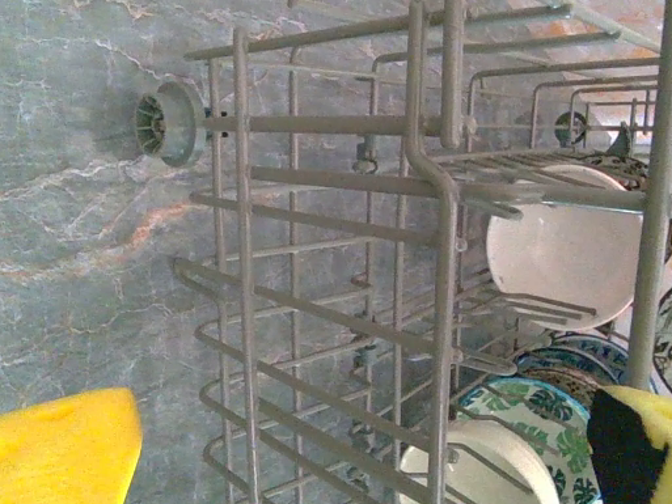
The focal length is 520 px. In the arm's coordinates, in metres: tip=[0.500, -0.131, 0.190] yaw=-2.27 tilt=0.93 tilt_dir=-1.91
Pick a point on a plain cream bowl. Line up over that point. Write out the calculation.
Plain cream bowl: pixel (563, 254)
Spot straight below the gripper: (25, 272)
Gap right in the image ~ 0.319 m
Gap up in the image ~ -0.040 m (measured in the arm's xy plane; from this camera angle, the point appears above the landing spot)
Image right, in the arm's axes = (cos(yaw), sin(yaw)) = (cos(-2.27), sin(-2.27)) = (-0.644, -0.765)
Image up, in the arm's axes = (-sin(yaw), cos(yaw)) = (0.765, -0.644)
Move = gap right * image right + gap up * image up = 0.319 * (-0.644, -0.765) + (-0.040) * (0.765, -0.644) = (-0.236, -0.218) m
New position = tip + move = (0.500, -0.131) + (-0.236, -0.218) = (0.264, -0.349) m
Distance to move = sqrt((-0.236)**2 + (-0.218)**2) = 0.321 m
Lined up before moving (within 0.02 m)? 0.321 >= 0.02, so no
